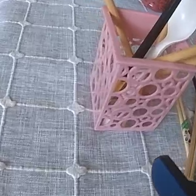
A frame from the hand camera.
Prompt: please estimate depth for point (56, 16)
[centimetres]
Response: 32.7 cm

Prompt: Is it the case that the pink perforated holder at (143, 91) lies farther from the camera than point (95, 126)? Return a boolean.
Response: false

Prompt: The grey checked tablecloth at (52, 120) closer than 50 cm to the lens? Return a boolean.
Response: true

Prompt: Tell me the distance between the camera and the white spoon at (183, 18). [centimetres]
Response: 17.4 cm

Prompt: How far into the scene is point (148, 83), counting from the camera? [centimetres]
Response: 17.5 cm

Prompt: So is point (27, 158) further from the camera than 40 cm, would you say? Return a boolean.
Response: false

